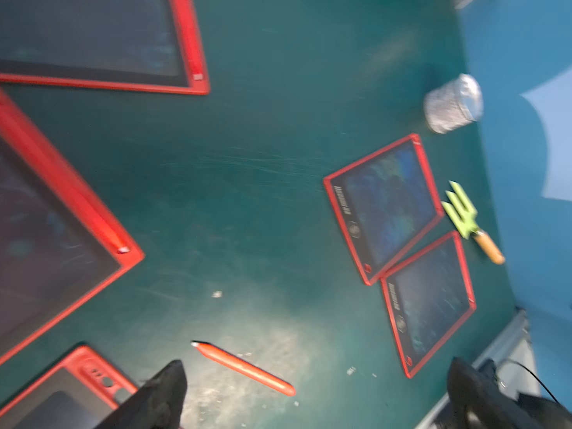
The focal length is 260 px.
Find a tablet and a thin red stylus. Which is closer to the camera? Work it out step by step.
Tablet: pixel (382, 191), depth: about 37.6 cm
Thin red stylus: pixel (206, 348), depth: about 22.6 cm
Comparison: 22.6 < 37.6
Closer to the camera: thin red stylus
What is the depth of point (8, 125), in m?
0.171
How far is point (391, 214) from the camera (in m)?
0.383
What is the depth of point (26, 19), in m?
0.181
